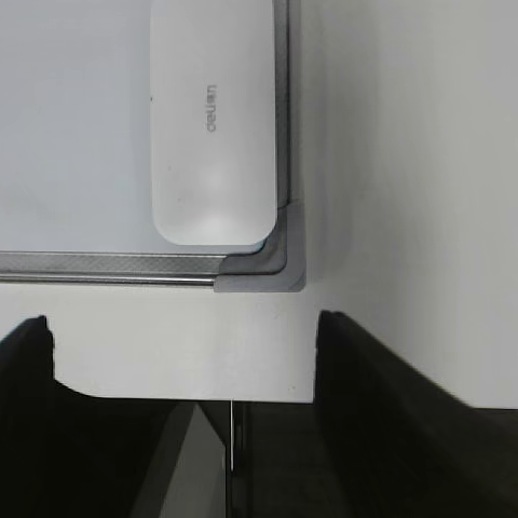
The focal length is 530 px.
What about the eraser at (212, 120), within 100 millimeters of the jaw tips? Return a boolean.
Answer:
False
